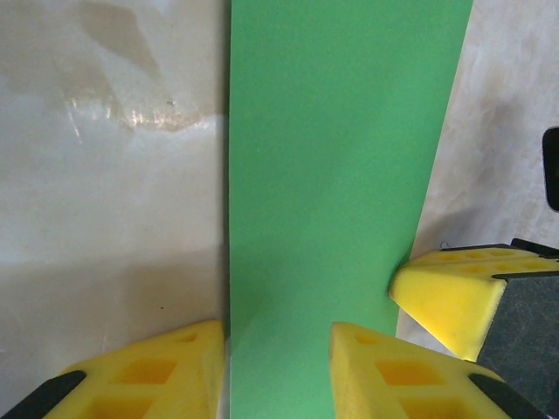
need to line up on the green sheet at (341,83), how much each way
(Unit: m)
right 0.018, up 0.062
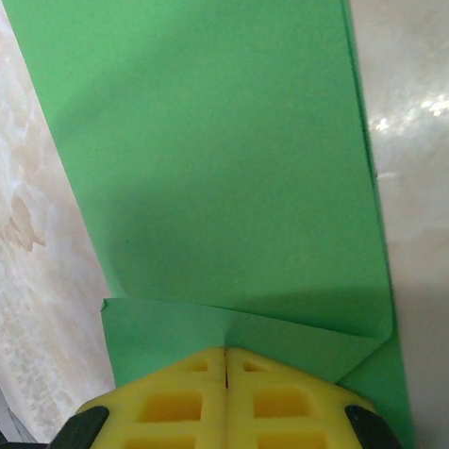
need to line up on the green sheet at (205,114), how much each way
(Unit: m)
left 0.004, up 0.061
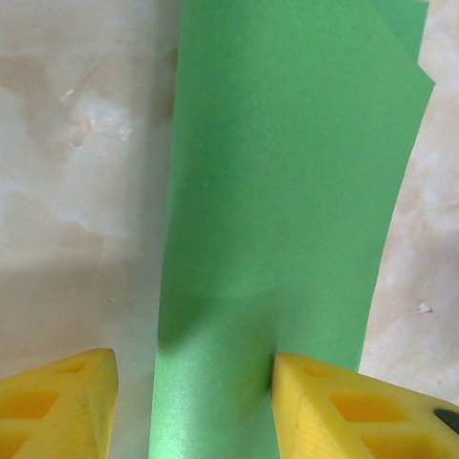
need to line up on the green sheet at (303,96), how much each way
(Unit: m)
right 0.024, up 0.063
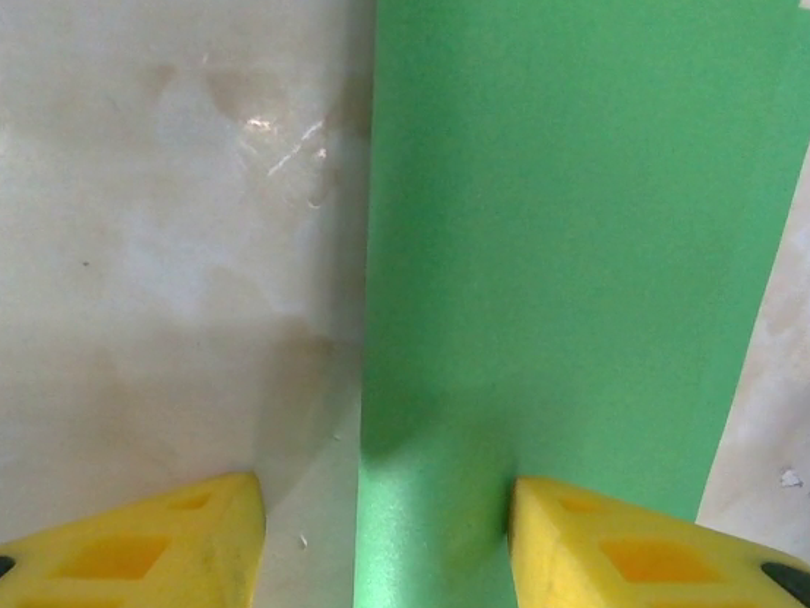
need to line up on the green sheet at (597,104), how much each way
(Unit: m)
right 0.033, up 0.059
